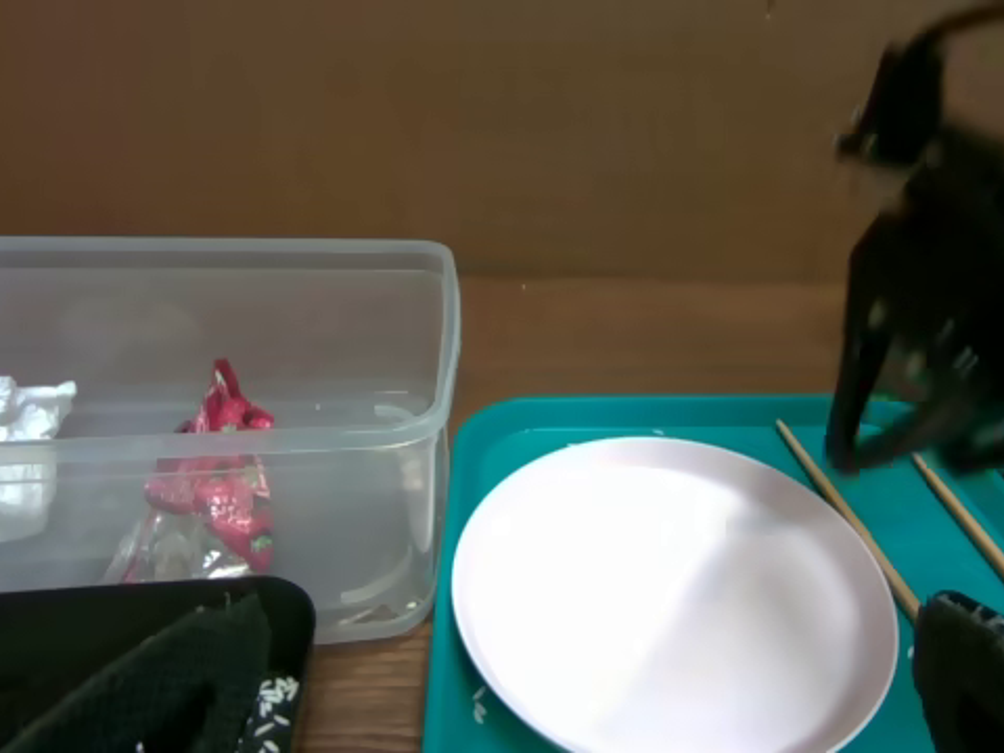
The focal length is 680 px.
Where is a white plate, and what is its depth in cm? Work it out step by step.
Pixel: (678, 620)
Opposite edges: (452, 596), (890, 596)
Size in pixels = 890 - 452 = 438 px
True size: about 18.4 cm
Depth = focal length * true size / size in pixels = 680 * 18.4 / 438 = 28.6 cm
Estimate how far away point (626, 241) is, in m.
0.61
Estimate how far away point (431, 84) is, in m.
0.53
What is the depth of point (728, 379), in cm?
48.6
